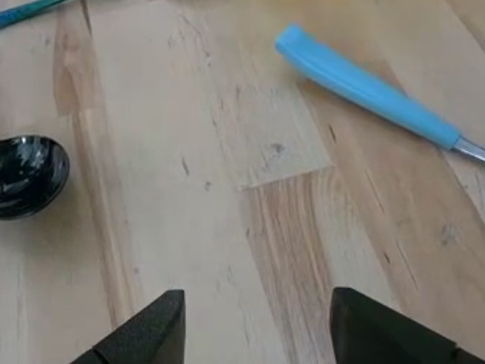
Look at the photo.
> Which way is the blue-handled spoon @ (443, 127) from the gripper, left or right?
right
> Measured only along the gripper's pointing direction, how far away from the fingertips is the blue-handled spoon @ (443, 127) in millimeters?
93 millimetres
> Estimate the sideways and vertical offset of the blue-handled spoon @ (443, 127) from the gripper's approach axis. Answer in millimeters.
right by 81 millimetres, then up by 29 millimetres
